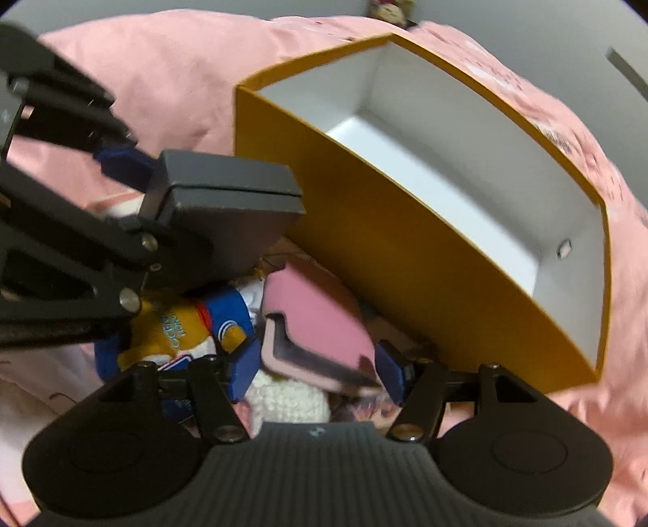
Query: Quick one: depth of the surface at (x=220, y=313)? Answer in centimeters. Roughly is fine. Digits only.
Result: 17
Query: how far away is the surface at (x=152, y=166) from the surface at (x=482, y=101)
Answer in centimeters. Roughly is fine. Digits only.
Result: 29
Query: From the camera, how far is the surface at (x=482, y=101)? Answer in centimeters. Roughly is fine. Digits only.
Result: 23
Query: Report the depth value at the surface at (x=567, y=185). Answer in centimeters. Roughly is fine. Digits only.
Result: 23
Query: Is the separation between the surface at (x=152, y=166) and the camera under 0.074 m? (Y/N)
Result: N
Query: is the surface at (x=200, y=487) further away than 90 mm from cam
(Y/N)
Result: N
